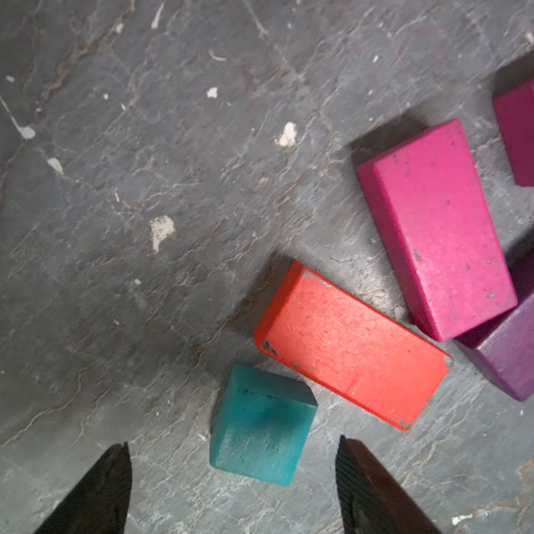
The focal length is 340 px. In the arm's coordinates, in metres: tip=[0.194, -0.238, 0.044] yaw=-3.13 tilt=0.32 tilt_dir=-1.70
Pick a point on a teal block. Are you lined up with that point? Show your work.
Teal block: at (262, 425)
Spot straight below the gripper: (231, 425)
Error right in the image ≈ 0.010 m
Error up in the image ≈ 0.000 m
Image right, in the arm's axes = (cos(yaw), sin(yaw)) = (cos(-3.13), sin(-3.13)) = (-1.000, -0.012)
Image up, in the arm's axes = (-sin(yaw), cos(yaw)) = (0.012, -1.000)
Move = error right × image right + error up × image up = 0.010 × (-1.000, -0.012) + 0.000 × (0.012, -1.000) = (-0.010, 0.000) m
Goal = tip + move = (0.194, -0.238) + (-0.010, 0.000) = (0.184, -0.238) m
Distance to move = √((-0.010)² + 0.000²) = 0.010 m
Lined up (within 0.02 m)? 0.010 < 0.02, so yes
